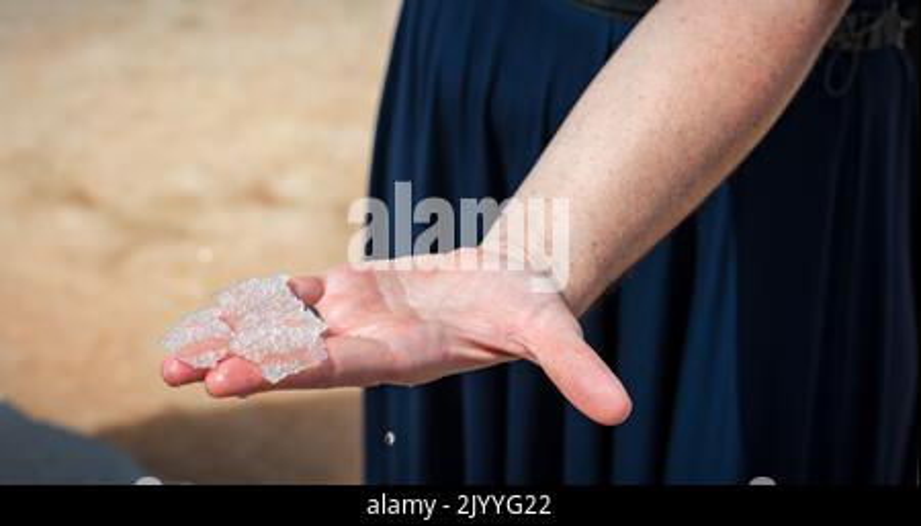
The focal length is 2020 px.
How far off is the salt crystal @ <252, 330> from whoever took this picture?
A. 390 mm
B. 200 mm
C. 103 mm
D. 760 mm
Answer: D
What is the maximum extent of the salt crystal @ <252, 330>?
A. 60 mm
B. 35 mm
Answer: A
